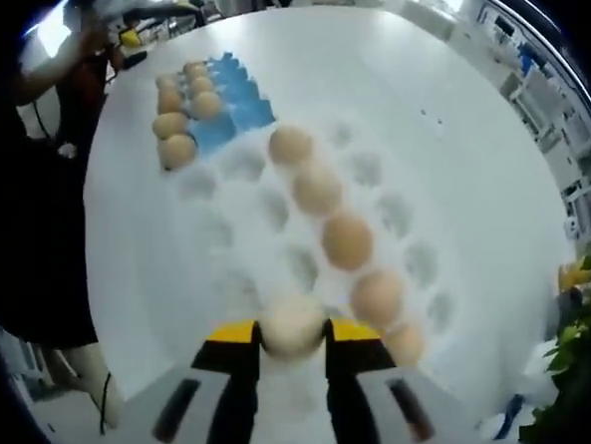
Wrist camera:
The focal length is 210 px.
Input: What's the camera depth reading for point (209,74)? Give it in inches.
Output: 9.1in.
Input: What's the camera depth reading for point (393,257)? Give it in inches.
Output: 6.4in.
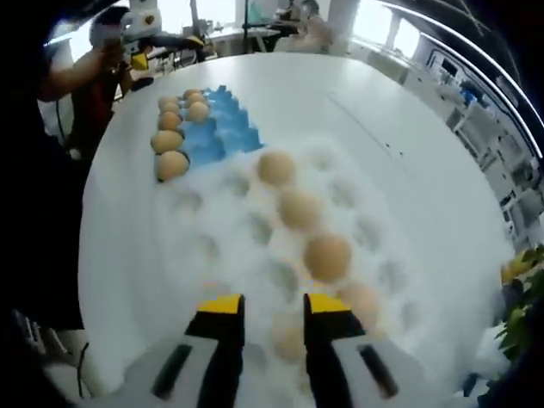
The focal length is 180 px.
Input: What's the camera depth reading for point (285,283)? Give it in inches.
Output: 5.3in.
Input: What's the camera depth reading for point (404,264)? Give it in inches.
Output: 6.4in.
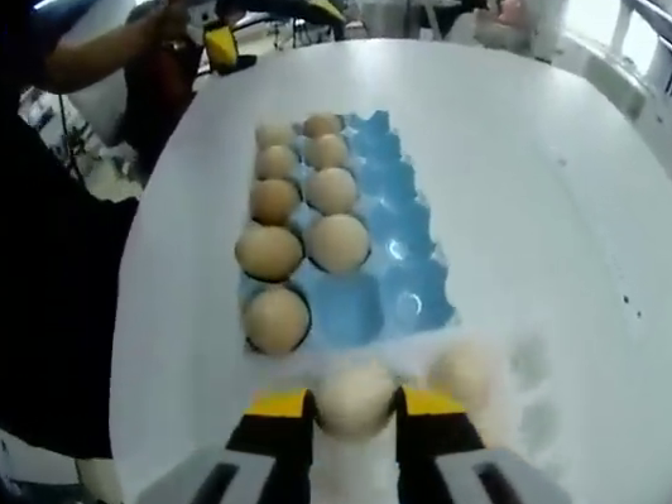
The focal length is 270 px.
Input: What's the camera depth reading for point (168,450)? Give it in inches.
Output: 5.7in.
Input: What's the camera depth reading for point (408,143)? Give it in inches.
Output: 10.8in.
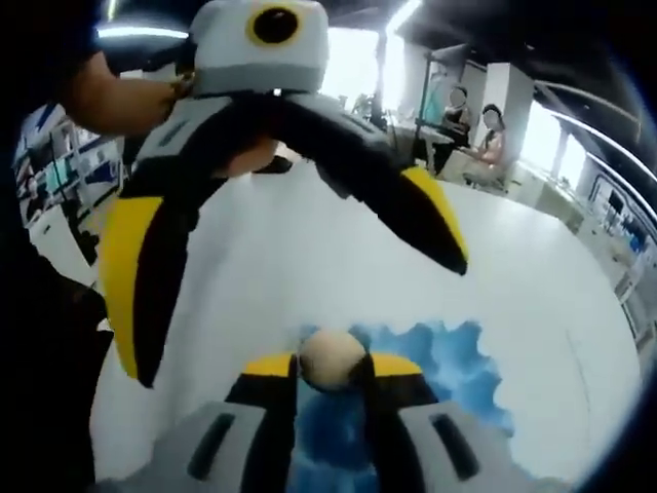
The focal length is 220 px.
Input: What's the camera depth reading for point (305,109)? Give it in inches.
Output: 3.7in.
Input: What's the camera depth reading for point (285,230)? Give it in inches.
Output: 10.9in.
